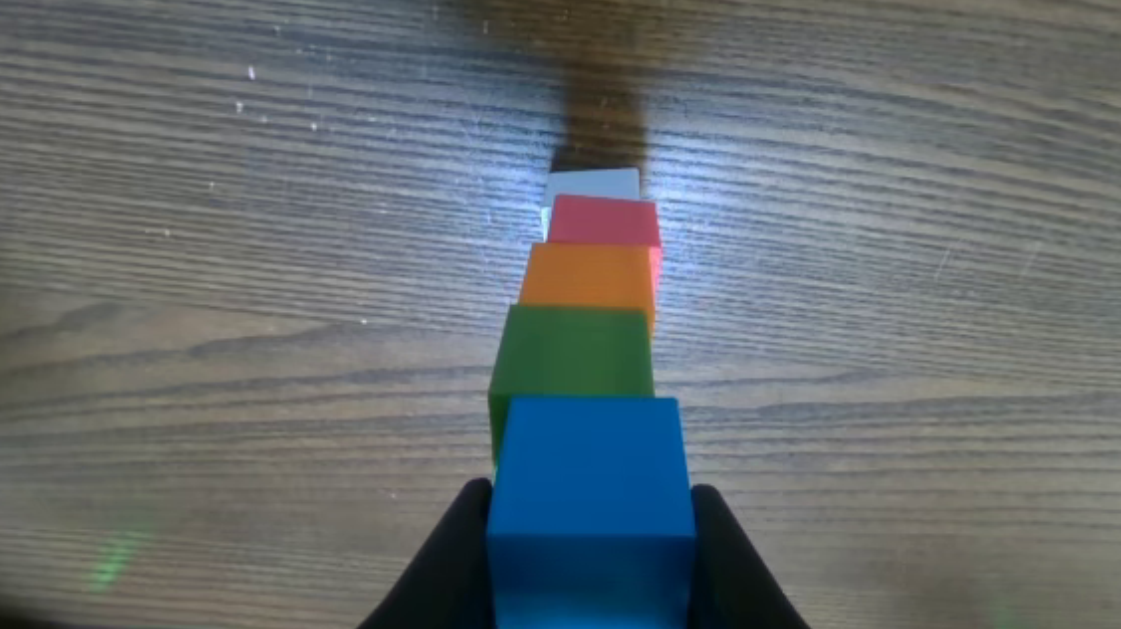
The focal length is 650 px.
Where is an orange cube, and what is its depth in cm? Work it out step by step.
Pixel: (580, 275)
Edge pixels: (529, 263), (651, 289)
Span in the image = √((651 - 529)² + (289 - 263)²) = 125 px
Actual span ≈ 2.6 cm
Distance = focal length × actual span / span in the image = 650 × 2.6 / 125 = 13.5 cm
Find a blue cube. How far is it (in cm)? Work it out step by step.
Pixel: (588, 534)
Edge pixels: (488, 525), (693, 525)
Span in the image = 693 - 488 = 205 px
Actual span ≈ 2.4 cm
Distance = focal length × actual span / span in the image = 650 × 2.4 / 205 = 7.6 cm
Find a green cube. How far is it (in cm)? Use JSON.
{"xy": [572, 347], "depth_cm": 11.0}
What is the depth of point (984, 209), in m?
0.192
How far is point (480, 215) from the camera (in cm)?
19.8
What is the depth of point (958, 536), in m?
0.268
